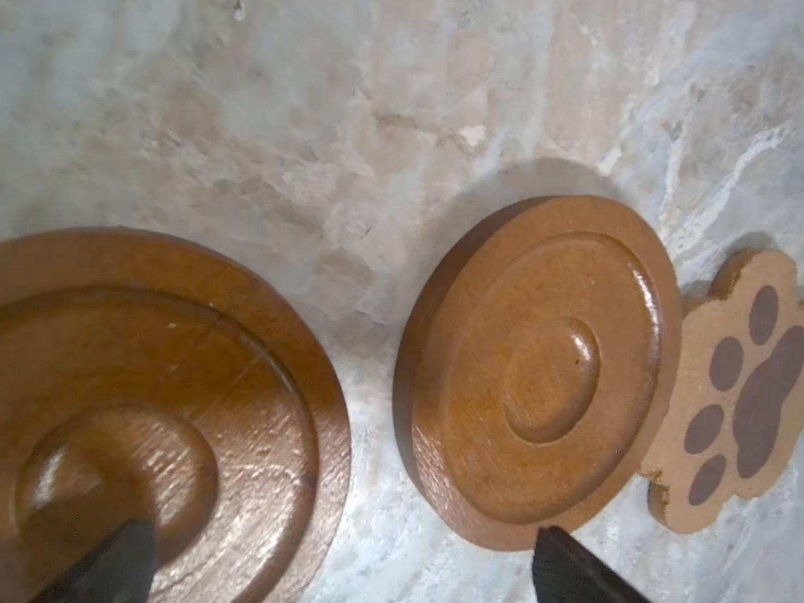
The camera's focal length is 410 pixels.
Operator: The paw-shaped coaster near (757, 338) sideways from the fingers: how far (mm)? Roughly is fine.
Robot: right 185 mm
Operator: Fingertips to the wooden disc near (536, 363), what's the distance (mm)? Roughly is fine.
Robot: 82 mm
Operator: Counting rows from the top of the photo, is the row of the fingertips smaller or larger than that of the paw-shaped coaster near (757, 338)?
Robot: larger
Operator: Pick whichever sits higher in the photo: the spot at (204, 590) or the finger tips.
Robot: the finger tips
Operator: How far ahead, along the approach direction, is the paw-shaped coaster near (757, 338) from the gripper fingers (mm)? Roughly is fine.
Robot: 95 mm
